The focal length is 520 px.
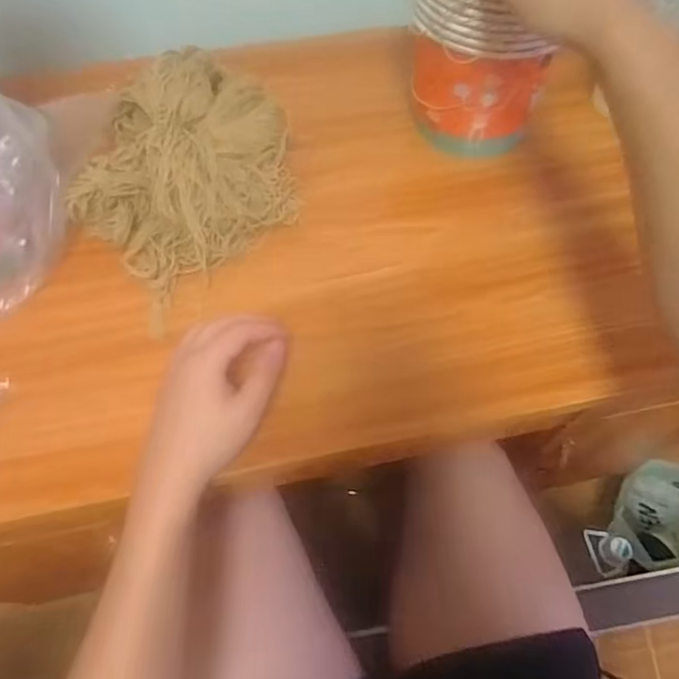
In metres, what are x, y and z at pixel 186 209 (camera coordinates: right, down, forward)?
(-0.138, -0.120, 0.465)

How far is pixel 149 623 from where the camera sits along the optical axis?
1.156ft

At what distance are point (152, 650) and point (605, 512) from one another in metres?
0.98

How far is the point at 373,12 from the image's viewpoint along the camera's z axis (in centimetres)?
71.1

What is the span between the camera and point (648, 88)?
0.30 m

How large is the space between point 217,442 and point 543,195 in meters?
0.39

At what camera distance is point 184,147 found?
1.531 feet

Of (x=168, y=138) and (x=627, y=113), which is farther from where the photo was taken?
(x=168, y=138)

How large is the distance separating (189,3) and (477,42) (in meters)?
0.46

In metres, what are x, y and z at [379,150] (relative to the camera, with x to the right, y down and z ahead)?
(0.045, -0.218, 0.577)

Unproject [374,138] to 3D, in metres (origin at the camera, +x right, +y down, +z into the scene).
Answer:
(0.041, -0.238, 0.591)

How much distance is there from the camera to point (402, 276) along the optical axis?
0.50 metres

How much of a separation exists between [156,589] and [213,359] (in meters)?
0.15

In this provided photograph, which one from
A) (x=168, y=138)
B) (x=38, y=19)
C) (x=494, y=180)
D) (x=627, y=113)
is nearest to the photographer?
(x=627, y=113)

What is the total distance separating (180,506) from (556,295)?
34.9 centimetres

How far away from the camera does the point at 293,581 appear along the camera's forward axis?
22.86 inches

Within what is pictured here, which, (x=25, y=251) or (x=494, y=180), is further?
(x=494, y=180)

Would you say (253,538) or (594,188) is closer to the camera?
(594,188)

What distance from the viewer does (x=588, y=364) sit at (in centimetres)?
43.8

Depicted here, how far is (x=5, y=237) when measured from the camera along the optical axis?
447mm

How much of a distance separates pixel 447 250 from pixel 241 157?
0.22 metres

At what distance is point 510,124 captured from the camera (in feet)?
1.73

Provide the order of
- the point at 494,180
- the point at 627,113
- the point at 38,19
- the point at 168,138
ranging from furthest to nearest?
the point at 38,19
the point at 494,180
the point at 168,138
the point at 627,113
